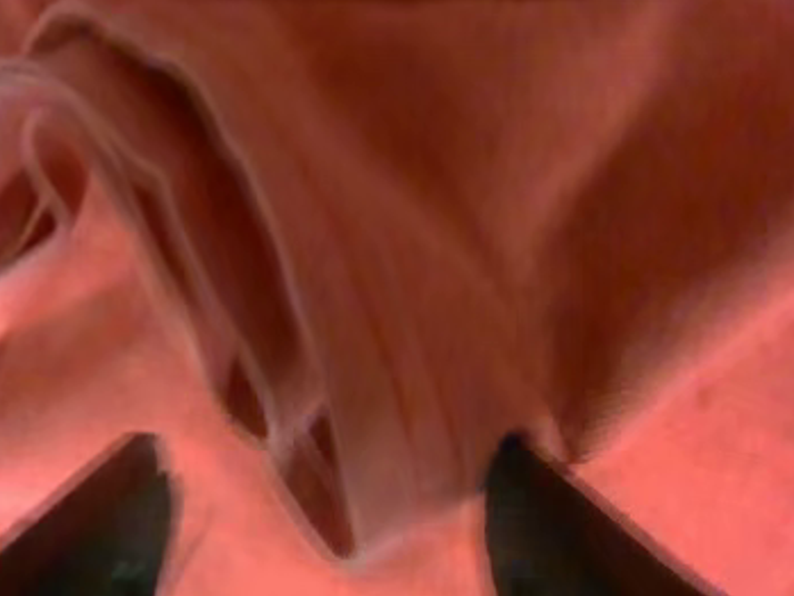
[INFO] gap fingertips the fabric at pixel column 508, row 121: 2 inches
